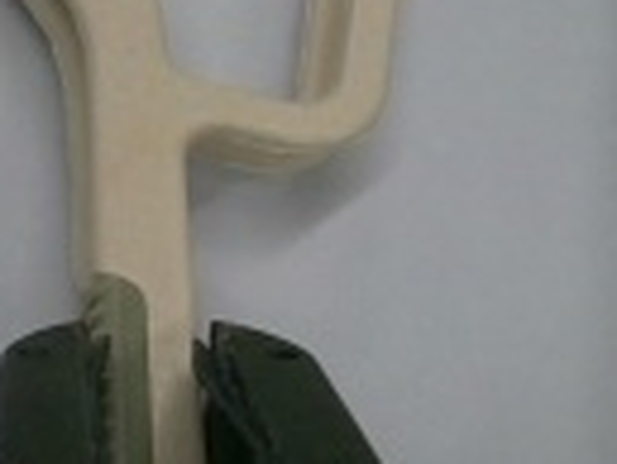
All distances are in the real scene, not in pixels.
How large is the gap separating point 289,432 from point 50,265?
0.166ft

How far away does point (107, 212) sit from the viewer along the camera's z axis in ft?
0.331

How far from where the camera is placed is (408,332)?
13.4 centimetres

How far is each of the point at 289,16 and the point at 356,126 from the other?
2.5 centimetres

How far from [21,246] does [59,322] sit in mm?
20

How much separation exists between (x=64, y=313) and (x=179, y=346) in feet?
0.059

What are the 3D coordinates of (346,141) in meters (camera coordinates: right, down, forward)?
(0.004, -0.011, 0.136)

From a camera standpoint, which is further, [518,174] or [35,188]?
[518,174]

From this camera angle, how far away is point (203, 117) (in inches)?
4.48

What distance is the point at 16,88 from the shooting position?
13.3 centimetres

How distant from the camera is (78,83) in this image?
0.386 feet

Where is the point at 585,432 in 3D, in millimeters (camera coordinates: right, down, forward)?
(32, 25, 135)

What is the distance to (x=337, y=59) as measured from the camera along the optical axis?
0.135 m

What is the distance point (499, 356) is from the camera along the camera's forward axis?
13.6cm

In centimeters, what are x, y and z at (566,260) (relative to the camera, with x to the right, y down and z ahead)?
(3.2, 0.4, 14.6)

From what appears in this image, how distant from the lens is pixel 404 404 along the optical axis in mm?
129

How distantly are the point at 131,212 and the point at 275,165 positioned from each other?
2.8cm

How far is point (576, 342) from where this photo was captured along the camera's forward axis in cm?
14.1
